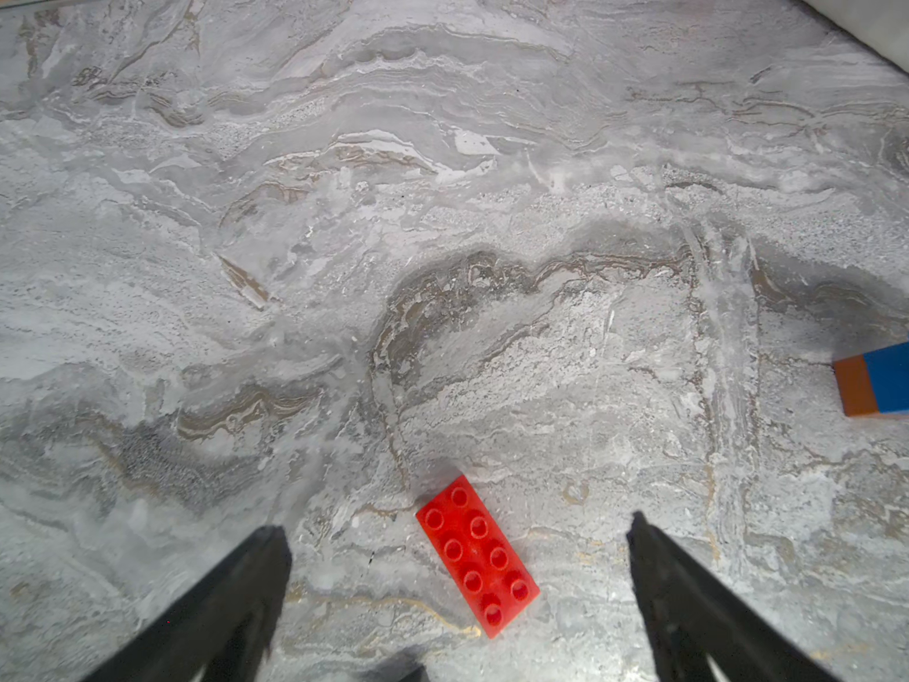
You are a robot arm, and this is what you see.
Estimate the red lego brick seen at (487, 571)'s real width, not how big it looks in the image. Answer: It measures about 3.2 cm.
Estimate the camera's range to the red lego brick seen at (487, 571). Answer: Estimated at 19.2 cm.
